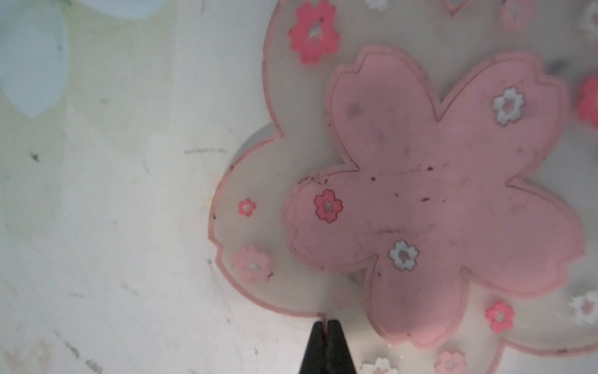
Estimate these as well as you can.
**How far from the camera would you say the spot at [588, 24] is?**
approx. 6.9 centimeters

**Range to the spot at [296, 5]?**
approx. 8.7 centimeters

**What's the distance to the spot at [346, 294] from the camera position?**
approx. 9.4 centimeters

